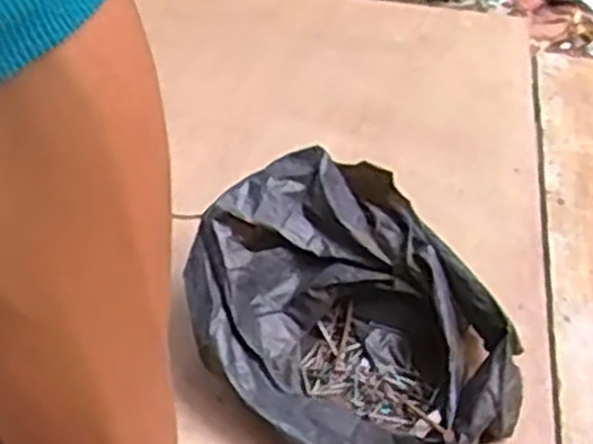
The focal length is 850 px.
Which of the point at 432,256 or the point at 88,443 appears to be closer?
the point at 88,443

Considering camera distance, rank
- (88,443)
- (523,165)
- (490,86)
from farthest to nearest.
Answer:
1. (490,86)
2. (523,165)
3. (88,443)

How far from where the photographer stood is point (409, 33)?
825mm

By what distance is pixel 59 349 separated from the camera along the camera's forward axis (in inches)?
8.77

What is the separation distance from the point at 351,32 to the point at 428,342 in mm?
392

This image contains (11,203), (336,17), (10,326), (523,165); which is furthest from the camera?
(336,17)

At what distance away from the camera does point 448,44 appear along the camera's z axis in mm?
806

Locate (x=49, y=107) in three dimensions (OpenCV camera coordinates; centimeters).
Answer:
(-5.4, -2.5, 18.5)

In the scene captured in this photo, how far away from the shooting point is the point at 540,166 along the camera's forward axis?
2.290ft

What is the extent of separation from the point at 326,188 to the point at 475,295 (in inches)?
4.45

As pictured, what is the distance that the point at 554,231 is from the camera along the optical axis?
650 millimetres

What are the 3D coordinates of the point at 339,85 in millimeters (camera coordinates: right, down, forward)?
(39, -123, 768)

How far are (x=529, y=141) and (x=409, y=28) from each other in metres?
0.183

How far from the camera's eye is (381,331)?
21.89 inches

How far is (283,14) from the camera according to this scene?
0.878 meters

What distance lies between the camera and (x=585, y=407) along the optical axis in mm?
533

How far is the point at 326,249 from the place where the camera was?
1.782 feet

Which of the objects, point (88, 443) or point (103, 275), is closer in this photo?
point (103, 275)

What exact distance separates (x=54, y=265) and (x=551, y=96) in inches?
25.40

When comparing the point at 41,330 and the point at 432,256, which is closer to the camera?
the point at 41,330

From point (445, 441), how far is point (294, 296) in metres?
0.126

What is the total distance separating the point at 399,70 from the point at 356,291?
11.23 inches

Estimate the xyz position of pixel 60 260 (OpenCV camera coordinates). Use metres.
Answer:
(-0.058, 0.010, 0.207)
